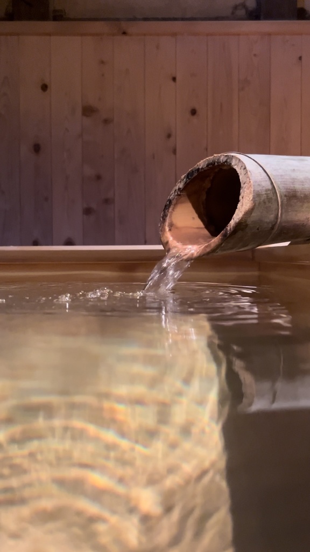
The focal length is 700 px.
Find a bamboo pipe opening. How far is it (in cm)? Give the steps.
Position in the image: (204, 206)
Edges: (178, 243), (233, 167)
Span in pixels = sqrt((233 - 178)^2 + (243 - 167)^2) = 94 px
Physical span: about 10.5 cm
Depth = focal length * physical span / span in pixels = 700 * 10.5 / 94 = 78.2 cm
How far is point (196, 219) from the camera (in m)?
0.80
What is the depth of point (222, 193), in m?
0.81
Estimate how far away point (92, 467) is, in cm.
44.9
